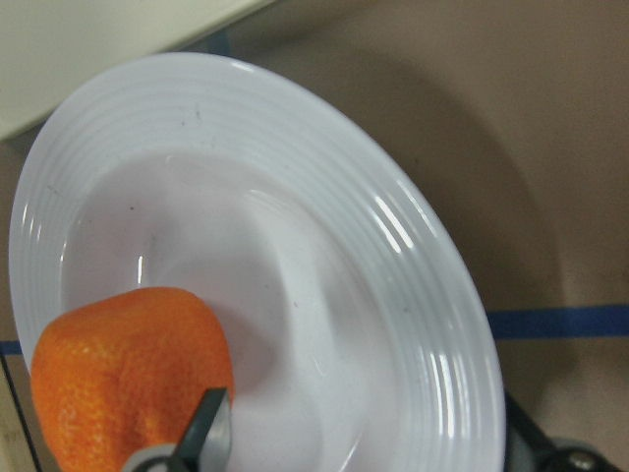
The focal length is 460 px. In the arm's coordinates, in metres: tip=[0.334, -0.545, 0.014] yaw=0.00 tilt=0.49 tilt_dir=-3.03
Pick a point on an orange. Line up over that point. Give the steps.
Orange: pixel (125, 364)
Where the gripper would land: (356, 393)
Offset right in the image: about -0.056 m
Offset up in the image: about 0.022 m
Image right, in the arm's axes = (cos(yaw), sin(yaw)) = (cos(0.00), sin(0.00)) = (1.000, 0.000)
Image up, in the arm's axes = (-sin(yaw), cos(yaw)) = (0.000, 1.000)
Move = offset right * image right + offset up * image up = -0.056 * (1.000, 0.000) + 0.022 * (0.000, 1.000) = (-0.056, 0.022) m
Goal = tip + move = (0.334, -0.545) + (-0.056, 0.022) = (0.278, -0.523) m
Length of the move = sqrt((-0.056)^2 + 0.022^2) = 0.060 m
Already lined up (within 0.02 m)? 0.060 >= 0.02, so no
